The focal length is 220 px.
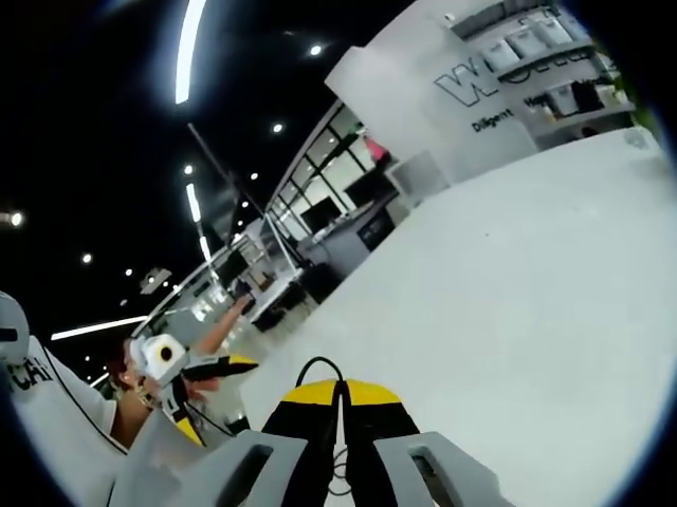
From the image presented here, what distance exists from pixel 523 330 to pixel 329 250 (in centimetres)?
238.6

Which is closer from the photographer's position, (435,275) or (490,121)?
(435,275)

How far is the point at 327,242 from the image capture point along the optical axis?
8.113ft

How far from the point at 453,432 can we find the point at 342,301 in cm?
49.2

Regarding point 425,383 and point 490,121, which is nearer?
point 425,383

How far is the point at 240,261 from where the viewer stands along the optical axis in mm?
3564

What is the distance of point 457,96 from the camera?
1.489 m

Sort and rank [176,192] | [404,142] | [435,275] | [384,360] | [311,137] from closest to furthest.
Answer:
[384,360] → [435,275] → [404,142] → [176,192] → [311,137]

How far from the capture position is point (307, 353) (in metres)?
0.488

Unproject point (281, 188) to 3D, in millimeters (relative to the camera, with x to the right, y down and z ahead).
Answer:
(-1347, -1854, 4716)

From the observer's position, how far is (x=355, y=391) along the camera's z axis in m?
0.087

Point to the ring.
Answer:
(317, 363)

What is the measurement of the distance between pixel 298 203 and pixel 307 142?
1.581 metres

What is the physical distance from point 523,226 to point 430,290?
0.792 ft

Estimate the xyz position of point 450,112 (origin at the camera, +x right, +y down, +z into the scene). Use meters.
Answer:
(1.103, -1.600, 1.646)

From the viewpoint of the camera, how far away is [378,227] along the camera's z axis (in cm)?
230.3

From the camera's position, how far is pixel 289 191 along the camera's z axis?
477.8cm

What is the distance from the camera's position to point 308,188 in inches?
174.40
